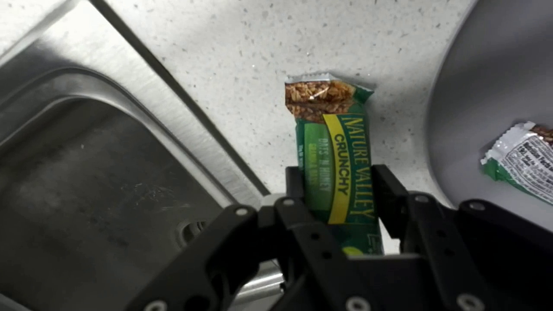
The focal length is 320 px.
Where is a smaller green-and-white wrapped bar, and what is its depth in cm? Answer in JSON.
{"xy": [529, 161], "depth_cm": 20.6}
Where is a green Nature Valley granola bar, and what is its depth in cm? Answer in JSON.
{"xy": [335, 145], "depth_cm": 16.6}
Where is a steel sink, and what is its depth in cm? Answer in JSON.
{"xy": [117, 56], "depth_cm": 20.5}
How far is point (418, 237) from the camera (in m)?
0.099
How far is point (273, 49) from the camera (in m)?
0.196
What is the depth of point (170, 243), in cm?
52.5
